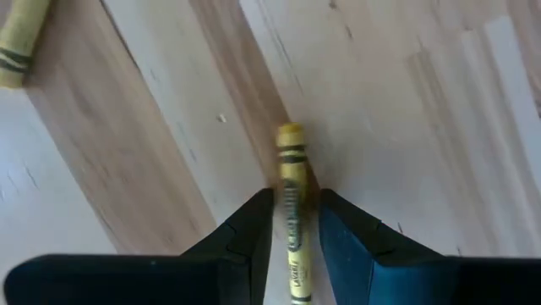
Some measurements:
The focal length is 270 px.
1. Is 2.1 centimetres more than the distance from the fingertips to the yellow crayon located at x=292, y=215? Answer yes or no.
yes
